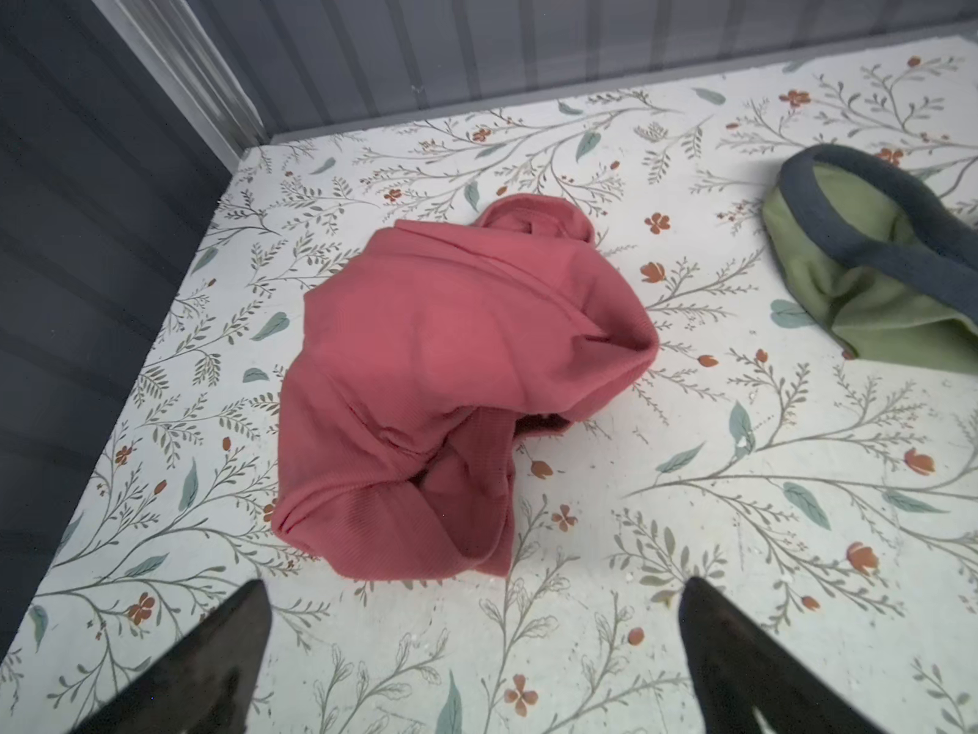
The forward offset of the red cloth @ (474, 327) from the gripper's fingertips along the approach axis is 12 cm.
